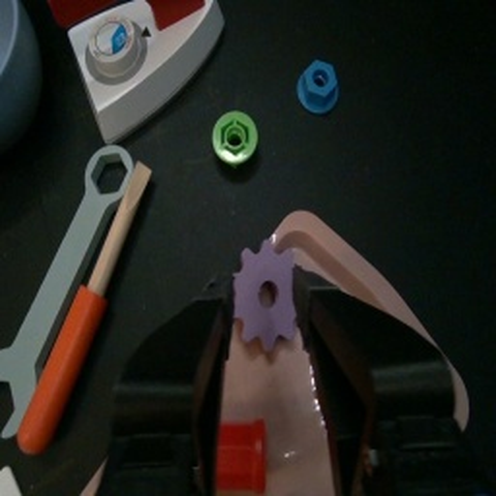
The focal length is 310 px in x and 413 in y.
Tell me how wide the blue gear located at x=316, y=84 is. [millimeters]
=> 32 millimeters
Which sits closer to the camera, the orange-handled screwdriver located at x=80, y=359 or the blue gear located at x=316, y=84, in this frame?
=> The orange-handled screwdriver
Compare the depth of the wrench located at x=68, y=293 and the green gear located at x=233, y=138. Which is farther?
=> The green gear
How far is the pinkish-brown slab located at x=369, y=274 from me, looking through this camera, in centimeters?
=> 20.5 centimeters
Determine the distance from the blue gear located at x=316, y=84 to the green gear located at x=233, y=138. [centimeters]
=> 7.9 centimeters
